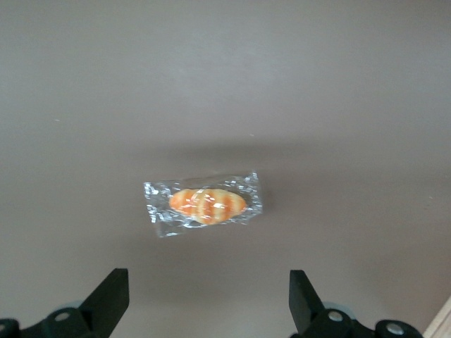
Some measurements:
If the gripper were to line up with the wrapped bread roll at [204, 204], would it shift left or right? Answer in JSON. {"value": "left"}
Suppose you drive the end effector forward by 70 cm. Would you still come up short of the wrapped bread roll at [204, 204]? Answer in JSON. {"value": false}
